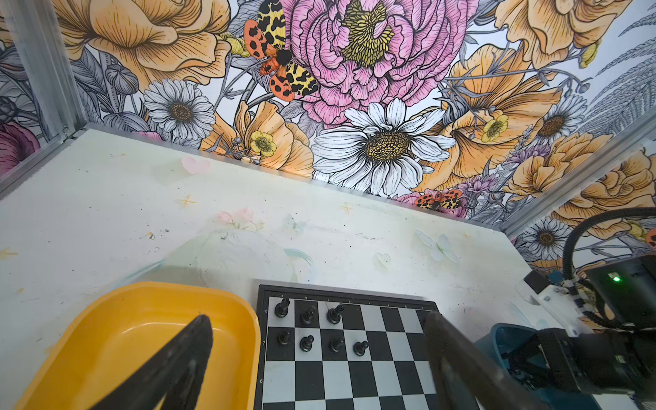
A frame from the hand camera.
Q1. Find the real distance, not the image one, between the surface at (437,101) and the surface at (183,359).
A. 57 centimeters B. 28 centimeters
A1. A. 57 centimeters

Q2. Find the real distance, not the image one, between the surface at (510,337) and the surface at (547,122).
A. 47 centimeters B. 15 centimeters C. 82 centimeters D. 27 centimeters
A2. A. 47 centimeters

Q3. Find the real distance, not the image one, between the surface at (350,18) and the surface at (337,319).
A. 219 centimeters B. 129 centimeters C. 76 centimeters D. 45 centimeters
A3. D. 45 centimeters

